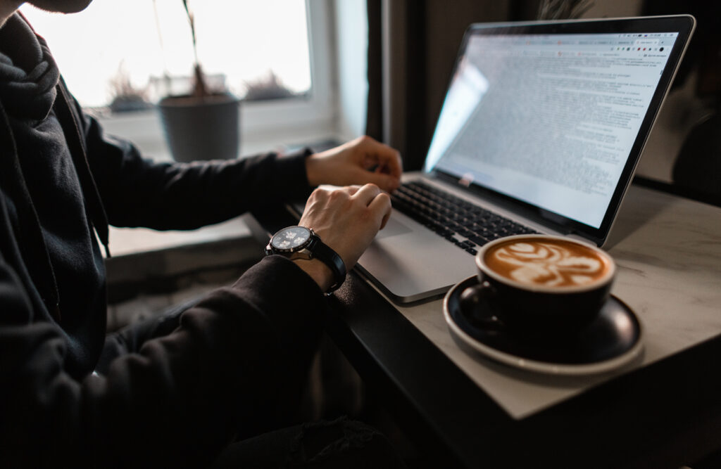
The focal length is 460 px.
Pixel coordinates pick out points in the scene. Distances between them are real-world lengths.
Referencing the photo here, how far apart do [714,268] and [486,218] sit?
0.97 feet

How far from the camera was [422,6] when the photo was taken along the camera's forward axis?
109 centimetres

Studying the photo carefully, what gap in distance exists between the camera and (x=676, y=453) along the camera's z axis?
38 centimetres

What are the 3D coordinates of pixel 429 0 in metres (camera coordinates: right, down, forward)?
(0.16, -0.56, 1.08)

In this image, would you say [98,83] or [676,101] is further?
[98,83]

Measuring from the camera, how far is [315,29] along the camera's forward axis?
153cm

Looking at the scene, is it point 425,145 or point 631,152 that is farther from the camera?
point 425,145

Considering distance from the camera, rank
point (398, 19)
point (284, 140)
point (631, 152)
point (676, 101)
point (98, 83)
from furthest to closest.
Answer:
1. point (284, 140)
2. point (98, 83)
3. point (398, 19)
4. point (676, 101)
5. point (631, 152)

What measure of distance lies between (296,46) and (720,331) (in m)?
1.42

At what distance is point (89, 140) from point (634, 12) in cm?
103

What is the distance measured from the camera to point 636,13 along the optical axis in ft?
2.70

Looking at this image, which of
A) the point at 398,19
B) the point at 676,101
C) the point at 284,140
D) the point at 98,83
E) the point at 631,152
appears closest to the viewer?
the point at 631,152

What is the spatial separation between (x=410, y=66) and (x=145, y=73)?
0.83m

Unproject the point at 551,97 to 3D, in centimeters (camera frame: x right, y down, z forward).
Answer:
(31, -22, 73)

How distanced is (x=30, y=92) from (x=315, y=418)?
0.96 metres

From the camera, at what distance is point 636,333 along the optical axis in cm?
40

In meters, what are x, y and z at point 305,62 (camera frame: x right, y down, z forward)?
(-0.19, -0.59, 1.57)

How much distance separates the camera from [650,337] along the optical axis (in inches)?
17.3

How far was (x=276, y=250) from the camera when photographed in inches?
21.8

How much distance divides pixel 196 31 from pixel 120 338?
98cm

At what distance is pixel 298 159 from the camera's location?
0.88 meters

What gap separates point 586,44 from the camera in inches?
27.0

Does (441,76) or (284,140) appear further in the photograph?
(284,140)
